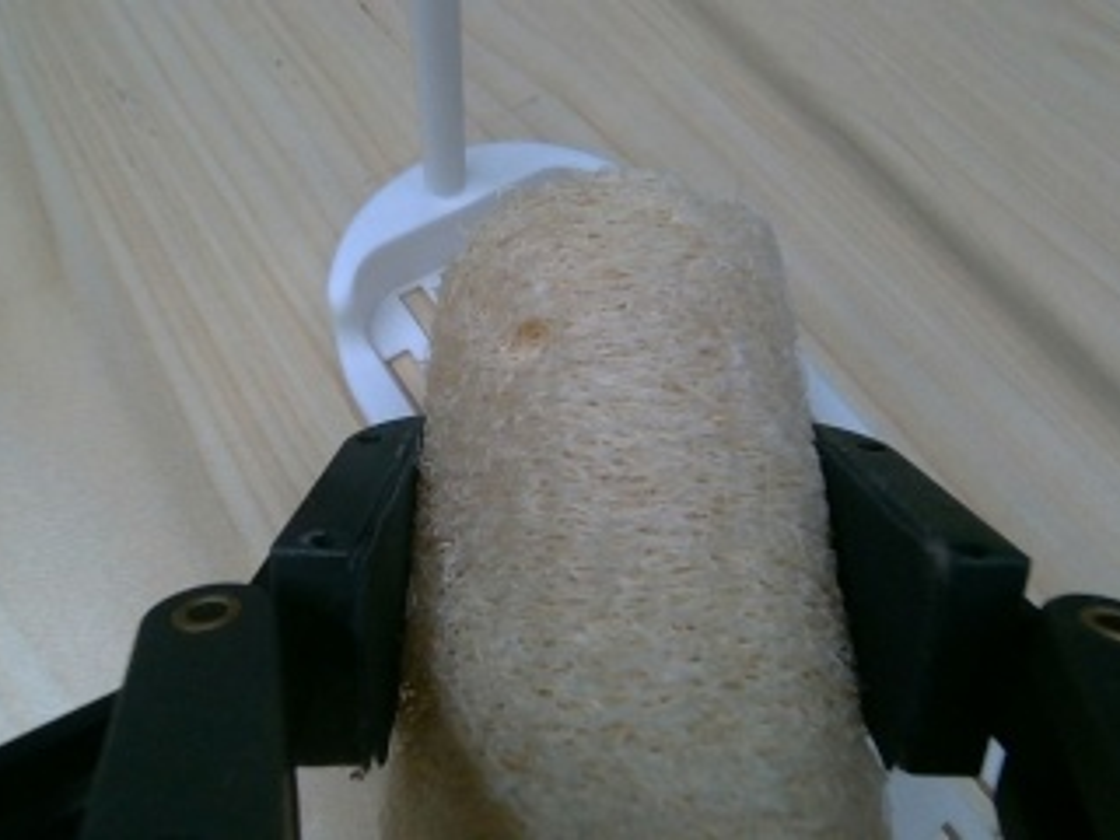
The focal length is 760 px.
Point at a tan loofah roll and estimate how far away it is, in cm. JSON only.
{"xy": [631, 694], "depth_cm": 6.5}
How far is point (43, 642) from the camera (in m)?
0.12
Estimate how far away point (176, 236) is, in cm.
15.2
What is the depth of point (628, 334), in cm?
7.8
